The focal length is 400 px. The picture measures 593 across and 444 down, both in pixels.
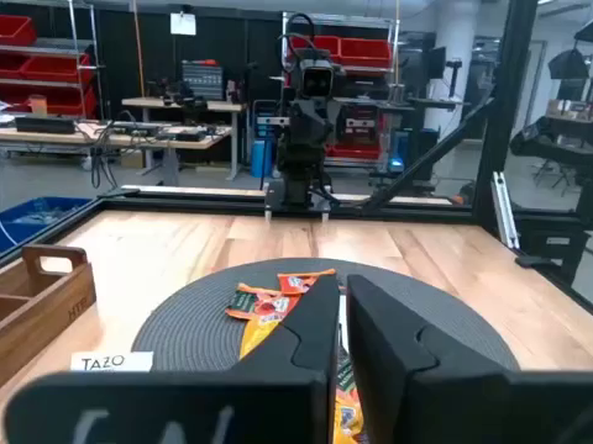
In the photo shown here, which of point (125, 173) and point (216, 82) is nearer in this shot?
point (125, 173)

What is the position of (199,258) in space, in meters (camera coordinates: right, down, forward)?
(-0.138, 0.052, 0.575)

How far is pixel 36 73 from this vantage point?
13.900ft

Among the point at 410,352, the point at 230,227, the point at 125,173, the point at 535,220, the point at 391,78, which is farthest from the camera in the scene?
the point at 391,78

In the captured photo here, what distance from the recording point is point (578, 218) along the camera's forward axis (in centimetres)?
77.0

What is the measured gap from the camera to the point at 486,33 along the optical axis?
4197 millimetres

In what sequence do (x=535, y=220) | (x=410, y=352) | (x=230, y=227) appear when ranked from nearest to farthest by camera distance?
(x=410, y=352) < (x=230, y=227) < (x=535, y=220)

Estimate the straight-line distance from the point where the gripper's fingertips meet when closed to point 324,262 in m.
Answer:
0.461

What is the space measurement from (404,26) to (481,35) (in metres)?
0.815

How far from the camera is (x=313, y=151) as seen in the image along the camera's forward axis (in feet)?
2.373

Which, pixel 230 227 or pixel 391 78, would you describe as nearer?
pixel 230 227

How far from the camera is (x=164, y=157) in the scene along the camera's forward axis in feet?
7.280

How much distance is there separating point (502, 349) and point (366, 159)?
3.915 m

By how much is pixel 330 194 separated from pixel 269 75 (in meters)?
4.030

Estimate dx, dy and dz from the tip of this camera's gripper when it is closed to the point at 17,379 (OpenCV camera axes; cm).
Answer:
(-24.5, 11.1, 22.6)

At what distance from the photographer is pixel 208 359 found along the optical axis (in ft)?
1.196

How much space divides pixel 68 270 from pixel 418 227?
0.563m

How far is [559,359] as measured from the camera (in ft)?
1.256

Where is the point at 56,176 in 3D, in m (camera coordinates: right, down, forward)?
(-2.195, -0.412, 3.696)

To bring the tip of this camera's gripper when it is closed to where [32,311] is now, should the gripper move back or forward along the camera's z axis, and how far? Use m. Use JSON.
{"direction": "forward", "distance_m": 0.250}

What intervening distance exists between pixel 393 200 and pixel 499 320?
42.3 centimetres

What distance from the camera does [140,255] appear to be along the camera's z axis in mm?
571

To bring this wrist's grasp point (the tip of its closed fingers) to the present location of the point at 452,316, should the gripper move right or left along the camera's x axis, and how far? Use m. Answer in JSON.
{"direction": "right", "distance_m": 0.165}

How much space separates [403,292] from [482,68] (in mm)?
4459

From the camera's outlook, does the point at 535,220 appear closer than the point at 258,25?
Yes

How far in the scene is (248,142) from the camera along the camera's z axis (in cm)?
440.0

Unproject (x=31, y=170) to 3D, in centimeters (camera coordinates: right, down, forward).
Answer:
(-251.2, -48.6, 383.7)
